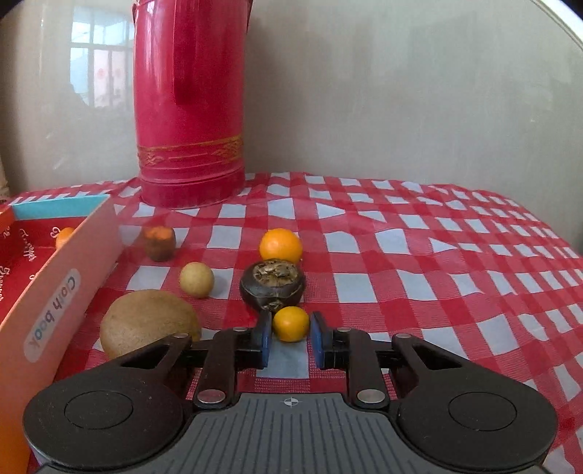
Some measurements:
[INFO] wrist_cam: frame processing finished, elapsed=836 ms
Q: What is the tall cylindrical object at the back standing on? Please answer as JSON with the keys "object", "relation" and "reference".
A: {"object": "tall cylindrical object", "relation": "on", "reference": "checked cloth"}
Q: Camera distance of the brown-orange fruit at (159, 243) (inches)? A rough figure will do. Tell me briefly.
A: About 8 inches.
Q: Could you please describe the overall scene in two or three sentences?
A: A black two-fingered gripper reaches over a table covered with a checked cloth, with a small round orange-yellow item at its fingertips. Several other fruit-like items lie nearby, with part of an open container at the left. A tall cylindrical object stands at the back in front of a plain pale wall.
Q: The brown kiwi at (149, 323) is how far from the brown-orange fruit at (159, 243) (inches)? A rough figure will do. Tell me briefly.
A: Looks like 4 inches.
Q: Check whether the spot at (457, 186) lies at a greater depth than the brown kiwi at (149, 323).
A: yes
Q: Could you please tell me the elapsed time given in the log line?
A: 836 ms
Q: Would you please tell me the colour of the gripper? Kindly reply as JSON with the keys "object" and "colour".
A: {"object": "gripper", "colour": "black"}
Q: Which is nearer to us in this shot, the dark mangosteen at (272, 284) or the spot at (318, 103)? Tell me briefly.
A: I'd say the dark mangosteen at (272, 284).
